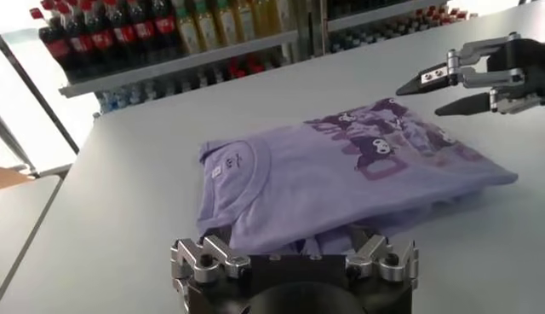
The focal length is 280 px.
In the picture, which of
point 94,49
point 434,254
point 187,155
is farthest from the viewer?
point 94,49

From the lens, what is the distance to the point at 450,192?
0.250 metres

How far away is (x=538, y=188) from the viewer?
0.284m

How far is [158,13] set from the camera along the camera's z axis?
0.949m

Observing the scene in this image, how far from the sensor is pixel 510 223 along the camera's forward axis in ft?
0.850

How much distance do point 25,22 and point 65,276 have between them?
165.7 centimetres

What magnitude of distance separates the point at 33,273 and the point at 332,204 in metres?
0.321

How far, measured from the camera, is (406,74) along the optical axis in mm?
514

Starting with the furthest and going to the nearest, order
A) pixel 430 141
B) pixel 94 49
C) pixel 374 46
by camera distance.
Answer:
pixel 94 49 → pixel 374 46 → pixel 430 141

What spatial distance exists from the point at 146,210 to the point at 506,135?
46.2cm

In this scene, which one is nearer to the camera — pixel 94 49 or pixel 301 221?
pixel 301 221

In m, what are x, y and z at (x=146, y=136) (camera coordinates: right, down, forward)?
(-0.218, -0.044, 0.482)

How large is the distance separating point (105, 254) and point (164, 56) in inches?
35.59

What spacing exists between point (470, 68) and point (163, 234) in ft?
1.154

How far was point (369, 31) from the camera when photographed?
137.7cm

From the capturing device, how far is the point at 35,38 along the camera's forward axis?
4.621 feet

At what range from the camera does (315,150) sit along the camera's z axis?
31.5cm

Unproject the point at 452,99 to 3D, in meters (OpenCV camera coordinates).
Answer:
(0.279, -0.096, 0.432)

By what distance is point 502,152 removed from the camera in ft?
1.091

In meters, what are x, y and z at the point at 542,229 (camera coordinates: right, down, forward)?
(0.243, 0.061, 0.251)

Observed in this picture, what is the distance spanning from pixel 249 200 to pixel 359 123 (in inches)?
6.80

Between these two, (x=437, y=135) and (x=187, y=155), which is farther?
(x=187, y=155)
